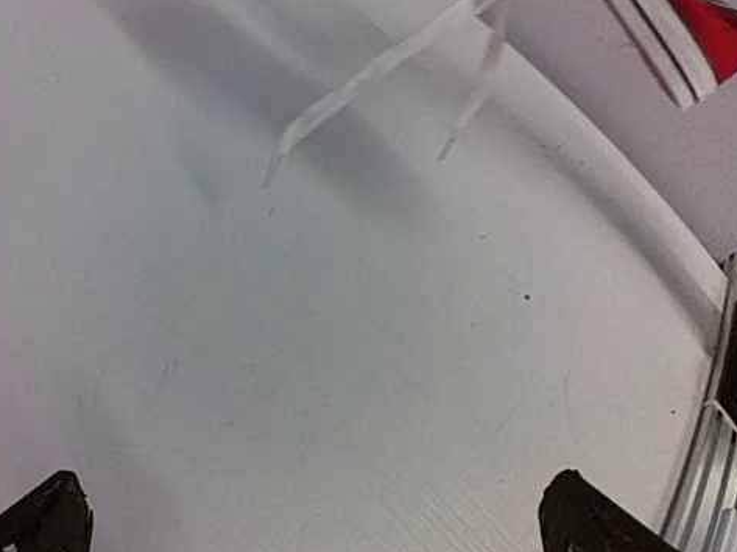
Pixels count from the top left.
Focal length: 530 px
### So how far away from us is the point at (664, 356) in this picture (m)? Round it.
~0.45 meters.

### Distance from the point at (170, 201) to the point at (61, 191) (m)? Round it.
~0.07 meters.

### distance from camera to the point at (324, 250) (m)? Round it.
~0.34 meters.

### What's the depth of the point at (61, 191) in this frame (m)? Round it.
~0.28 meters.

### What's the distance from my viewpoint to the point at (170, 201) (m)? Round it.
~0.31 meters.

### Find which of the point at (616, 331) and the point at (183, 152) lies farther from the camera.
The point at (616, 331).

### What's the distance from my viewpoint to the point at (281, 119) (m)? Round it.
~0.39 meters.

